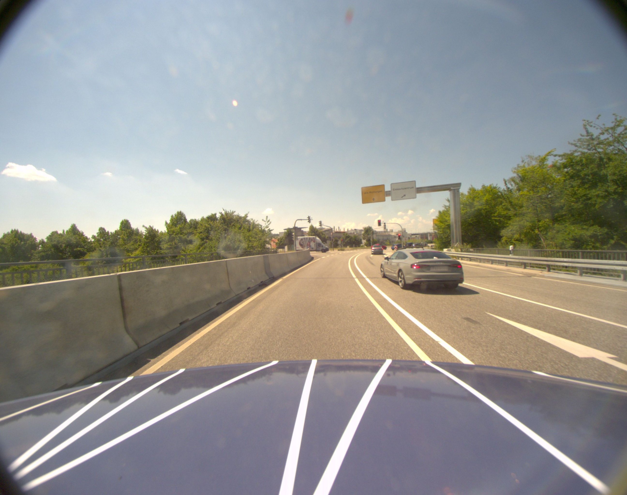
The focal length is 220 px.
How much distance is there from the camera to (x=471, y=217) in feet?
81.7

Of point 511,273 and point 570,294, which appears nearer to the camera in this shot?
point 570,294

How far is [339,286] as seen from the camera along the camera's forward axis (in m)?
8.55

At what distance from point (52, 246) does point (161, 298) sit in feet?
170

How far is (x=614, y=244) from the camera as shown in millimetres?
13480

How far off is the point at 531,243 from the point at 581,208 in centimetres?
499

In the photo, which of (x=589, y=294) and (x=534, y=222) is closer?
(x=589, y=294)

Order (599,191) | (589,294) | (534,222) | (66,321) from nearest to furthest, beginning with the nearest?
(66,321), (589,294), (599,191), (534,222)

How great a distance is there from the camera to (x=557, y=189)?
1444cm

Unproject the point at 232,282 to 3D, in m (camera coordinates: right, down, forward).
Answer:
(-2.63, 1.04, 7.01)

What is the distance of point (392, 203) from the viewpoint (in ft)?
84.7

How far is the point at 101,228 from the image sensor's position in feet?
153

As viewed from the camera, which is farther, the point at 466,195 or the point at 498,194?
the point at 466,195

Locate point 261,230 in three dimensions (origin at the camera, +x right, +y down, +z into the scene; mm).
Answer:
(-5783, -2050, 23897)

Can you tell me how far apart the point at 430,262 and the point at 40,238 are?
229 ft

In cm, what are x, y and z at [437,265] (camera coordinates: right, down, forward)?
(325, 41, 584)

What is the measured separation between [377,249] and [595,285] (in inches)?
979

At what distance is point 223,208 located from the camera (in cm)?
3017

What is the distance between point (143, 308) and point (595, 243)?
21721 mm

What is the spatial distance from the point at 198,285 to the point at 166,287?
3.32 ft

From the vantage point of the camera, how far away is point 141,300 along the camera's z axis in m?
3.62

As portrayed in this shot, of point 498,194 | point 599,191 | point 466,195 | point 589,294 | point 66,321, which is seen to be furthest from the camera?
point 466,195

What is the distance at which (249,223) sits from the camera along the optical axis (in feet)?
95.7
